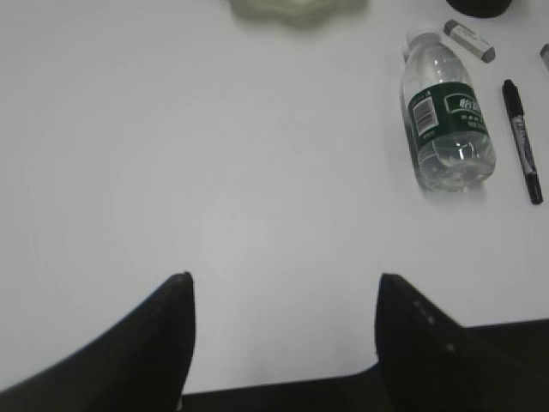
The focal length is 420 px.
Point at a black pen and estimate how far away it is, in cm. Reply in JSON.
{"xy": [513, 103], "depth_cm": 41.8}
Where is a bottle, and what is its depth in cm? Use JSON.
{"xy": [455, 150], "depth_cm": 34.3}
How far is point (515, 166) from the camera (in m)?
0.39
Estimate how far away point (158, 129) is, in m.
0.41
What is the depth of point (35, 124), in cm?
40.5
